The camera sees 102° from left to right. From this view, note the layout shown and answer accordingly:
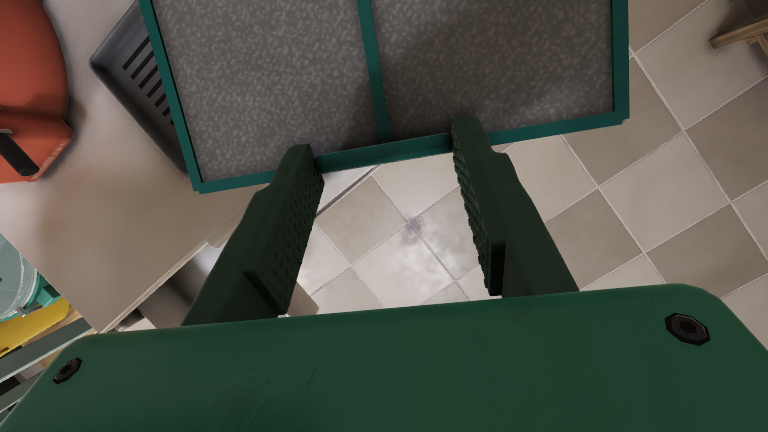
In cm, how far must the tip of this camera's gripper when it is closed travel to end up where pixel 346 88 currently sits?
3.6

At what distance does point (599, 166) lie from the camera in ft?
3.51

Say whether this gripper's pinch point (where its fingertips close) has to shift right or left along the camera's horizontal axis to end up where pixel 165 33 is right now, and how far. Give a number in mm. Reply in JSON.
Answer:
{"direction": "left", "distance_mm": 110}

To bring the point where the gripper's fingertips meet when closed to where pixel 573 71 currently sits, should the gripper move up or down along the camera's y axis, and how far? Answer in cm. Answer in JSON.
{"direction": "up", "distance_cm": 3.2}

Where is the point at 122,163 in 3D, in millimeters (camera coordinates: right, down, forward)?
(-330, -66, 393)

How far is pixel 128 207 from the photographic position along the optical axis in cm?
40.6

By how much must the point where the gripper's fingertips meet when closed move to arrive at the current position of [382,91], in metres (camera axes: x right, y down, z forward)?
(0.000, -0.027, 0.007)

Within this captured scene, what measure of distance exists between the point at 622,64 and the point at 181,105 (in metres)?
0.21

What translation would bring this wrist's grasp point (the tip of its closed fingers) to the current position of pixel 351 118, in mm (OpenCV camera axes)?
(-16, -16, 13)

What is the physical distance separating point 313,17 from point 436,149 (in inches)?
3.51

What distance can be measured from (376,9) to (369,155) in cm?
7.1

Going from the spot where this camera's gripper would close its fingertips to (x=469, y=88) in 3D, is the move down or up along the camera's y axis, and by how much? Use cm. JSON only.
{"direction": "up", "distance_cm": 2.7}

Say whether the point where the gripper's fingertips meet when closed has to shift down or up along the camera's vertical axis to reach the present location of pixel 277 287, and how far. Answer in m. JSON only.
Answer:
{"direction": "down", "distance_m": 0.054}

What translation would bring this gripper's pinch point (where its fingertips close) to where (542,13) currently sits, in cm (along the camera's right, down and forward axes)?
(7.0, -5.6, -0.6)

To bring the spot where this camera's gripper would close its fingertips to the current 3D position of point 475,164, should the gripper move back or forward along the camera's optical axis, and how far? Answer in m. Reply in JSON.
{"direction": "back", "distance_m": 0.045}

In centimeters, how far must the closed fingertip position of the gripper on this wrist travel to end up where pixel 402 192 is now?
103.3

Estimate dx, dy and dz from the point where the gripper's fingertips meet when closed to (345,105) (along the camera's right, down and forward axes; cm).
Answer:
(-1.9, -2.2, 1.2)

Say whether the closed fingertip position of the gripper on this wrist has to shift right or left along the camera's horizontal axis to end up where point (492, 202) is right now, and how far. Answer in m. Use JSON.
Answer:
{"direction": "right", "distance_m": 0.029}

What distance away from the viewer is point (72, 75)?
1.230 ft

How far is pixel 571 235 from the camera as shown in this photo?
3.718ft
